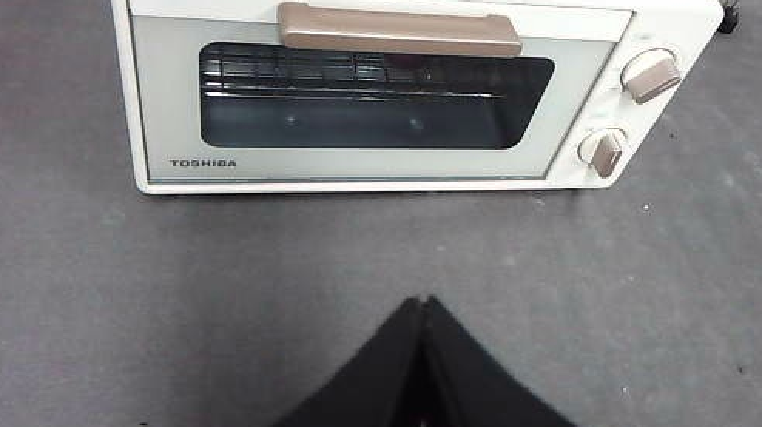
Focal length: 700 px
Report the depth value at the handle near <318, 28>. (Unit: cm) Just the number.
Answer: 36.1
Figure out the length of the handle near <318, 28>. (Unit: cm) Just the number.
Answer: 13.3
